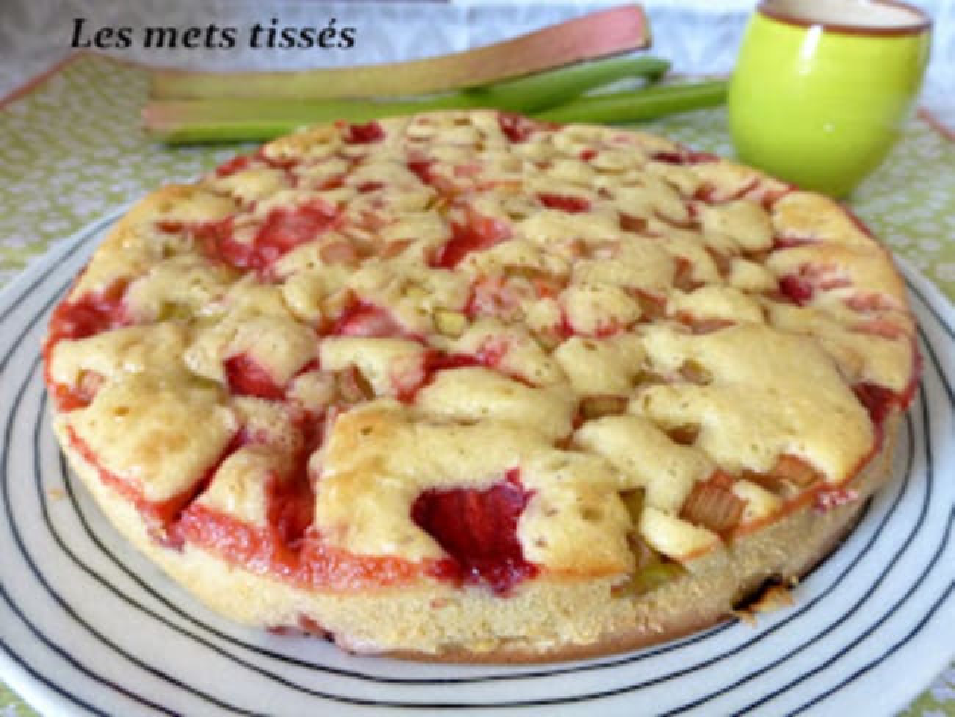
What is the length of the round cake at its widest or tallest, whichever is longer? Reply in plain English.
Measured along its longest side, the round cake is about 23.5 cm.
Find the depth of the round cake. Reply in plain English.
Judging by eye, the round cake is 39.5 cm from the camera.
